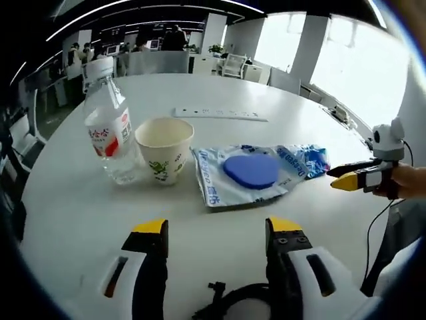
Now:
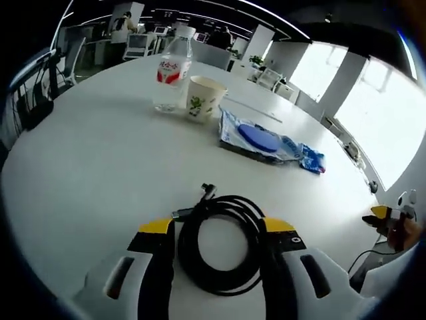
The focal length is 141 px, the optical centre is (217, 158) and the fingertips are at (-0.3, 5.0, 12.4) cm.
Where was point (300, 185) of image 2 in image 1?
[310, 202]
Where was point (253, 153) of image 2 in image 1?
[253, 203]
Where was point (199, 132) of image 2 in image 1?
[175, 198]
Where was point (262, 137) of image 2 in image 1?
[256, 168]
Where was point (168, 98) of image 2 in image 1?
[122, 165]
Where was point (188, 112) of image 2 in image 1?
[154, 176]
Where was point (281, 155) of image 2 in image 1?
[284, 182]
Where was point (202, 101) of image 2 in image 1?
[164, 165]
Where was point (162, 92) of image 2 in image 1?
[111, 163]
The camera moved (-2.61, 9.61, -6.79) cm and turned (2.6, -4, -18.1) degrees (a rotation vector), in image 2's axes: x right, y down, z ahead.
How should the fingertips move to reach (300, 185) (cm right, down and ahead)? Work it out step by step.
Match in image 1: (310, 202)
Lens distortion: too large to triangulate
Depth ≈ 26.0 cm
Right of the camera ≈ 17.9 cm
Down from the camera ≈ 5.8 cm
From the fingertips = (right, down, depth) - fingertips = (17.9, 5.8, 26.0) - (-0.3, 5.0, 12.4) = (18.2, 0.8, 13.6) cm
Would the fingertips close on that exact spot? no
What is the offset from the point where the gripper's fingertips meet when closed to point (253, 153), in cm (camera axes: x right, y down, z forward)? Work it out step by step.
Match in image 1: (253, 203)
Lens distortion: small
Without the rotation = (253, 203) rotated by (-2.6, 4, 18.1) degrees = (247, 222)
Shift in y = 222 - 153 = 69 px
Pixels from centre = 222 - 158 = 64 px
Depth = (focal length * move down - pixels from centre * move ahead) / shift = (141 * 9.61 - 64 * (-6.79)) / 69 = (1355.01 - (-434.56)) / 69 = 1789.57 / 69 = 25.9 cm
Right of the camera ≈ 6.9 cm
Down from the camera ≈ -0.9 cm
From the fingertips = (right, down, depth) - fingertips = (6.9, -0.9, 25.9) - (-0.3, 5.0, 12.4) = (7.2, -5.9, 13.5) cm
Would the fingertips close on that exact spot? no
